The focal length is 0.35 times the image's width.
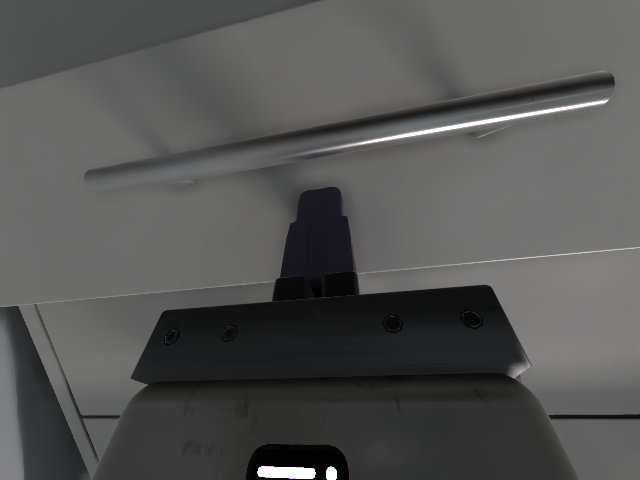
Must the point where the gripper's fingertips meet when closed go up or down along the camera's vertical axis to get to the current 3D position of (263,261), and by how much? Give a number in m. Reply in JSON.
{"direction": "down", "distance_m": 0.026}

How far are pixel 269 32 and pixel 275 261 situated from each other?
0.122 meters

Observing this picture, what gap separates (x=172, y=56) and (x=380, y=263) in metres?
0.162

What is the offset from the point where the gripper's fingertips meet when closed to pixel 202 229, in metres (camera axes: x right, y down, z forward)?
(-0.077, 0.006, 0.023)

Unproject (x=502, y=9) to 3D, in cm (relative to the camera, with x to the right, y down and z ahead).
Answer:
(8.2, -10.4, 11.1)

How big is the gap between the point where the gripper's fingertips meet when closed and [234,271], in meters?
0.071

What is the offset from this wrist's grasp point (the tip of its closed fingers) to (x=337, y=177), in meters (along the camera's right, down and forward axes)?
(0.006, -0.022, 0.005)

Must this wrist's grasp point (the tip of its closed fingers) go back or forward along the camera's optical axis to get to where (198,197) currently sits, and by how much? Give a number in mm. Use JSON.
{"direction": "forward", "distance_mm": 19}

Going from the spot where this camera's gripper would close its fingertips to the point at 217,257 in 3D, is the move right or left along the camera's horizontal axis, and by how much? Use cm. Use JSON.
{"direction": "left", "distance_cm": 6.9}

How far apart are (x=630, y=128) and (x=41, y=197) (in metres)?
0.334

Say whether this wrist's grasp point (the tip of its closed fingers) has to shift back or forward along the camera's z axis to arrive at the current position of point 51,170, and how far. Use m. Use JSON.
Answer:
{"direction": "forward", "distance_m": 0.028}

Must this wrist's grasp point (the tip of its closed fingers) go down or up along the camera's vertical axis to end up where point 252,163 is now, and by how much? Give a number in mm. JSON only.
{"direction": "up", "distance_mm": 18}

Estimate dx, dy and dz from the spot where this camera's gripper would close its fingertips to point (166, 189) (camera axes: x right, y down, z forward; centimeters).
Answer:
(-9.8, -1.9, 2.0)

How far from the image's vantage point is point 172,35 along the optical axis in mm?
169

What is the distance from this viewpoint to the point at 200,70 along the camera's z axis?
0.133 metres

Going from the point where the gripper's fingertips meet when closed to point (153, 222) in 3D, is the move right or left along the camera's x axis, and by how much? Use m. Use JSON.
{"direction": "left", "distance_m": 0.110}

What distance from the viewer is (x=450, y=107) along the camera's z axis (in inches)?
3.31

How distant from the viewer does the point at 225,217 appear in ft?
0.492

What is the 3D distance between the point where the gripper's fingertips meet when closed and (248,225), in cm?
5.0

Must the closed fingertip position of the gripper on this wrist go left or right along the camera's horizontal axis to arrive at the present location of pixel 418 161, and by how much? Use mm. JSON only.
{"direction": "right", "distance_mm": 48}
